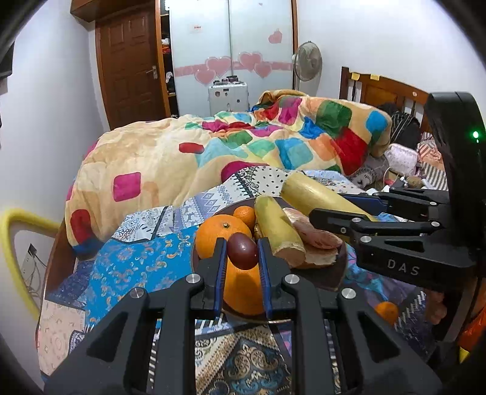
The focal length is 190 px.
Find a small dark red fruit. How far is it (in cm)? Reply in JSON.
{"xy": [242, 251], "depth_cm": 11.0}
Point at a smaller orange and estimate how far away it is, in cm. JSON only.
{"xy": [244, 214], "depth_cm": 24.4}
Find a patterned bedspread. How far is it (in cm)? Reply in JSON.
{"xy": [137, 264], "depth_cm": 22.0}
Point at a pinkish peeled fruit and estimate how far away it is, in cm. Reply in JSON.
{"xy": [315, 235], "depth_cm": 19.5}
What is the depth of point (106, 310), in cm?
15.8
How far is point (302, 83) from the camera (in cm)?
168.1
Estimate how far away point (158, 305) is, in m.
0.060
